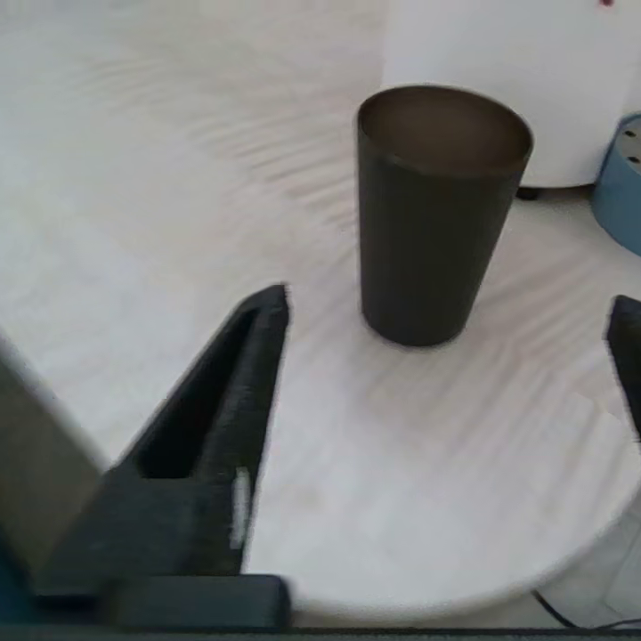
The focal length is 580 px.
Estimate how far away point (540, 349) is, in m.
0.346
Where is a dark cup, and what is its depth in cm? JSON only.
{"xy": [443, 139], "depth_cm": 28.3}
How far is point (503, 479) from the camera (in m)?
0.284
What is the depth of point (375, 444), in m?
0.292
